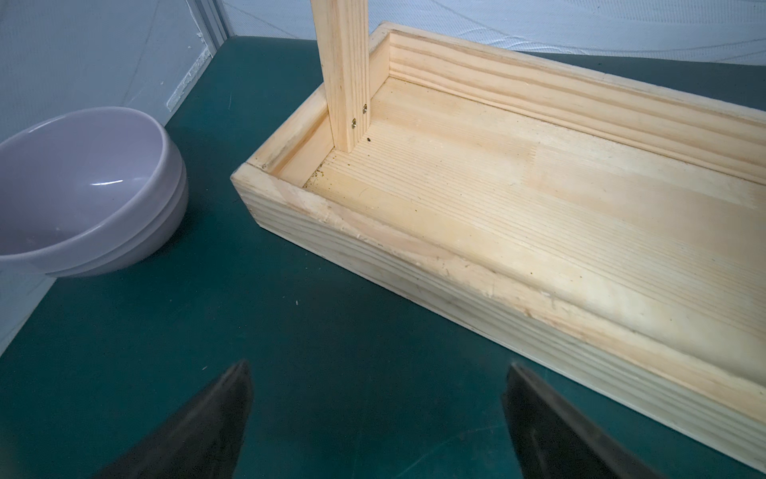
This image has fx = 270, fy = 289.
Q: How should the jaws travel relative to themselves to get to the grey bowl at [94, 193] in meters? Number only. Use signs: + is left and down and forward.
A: (0.223, -0.018, 0.138)
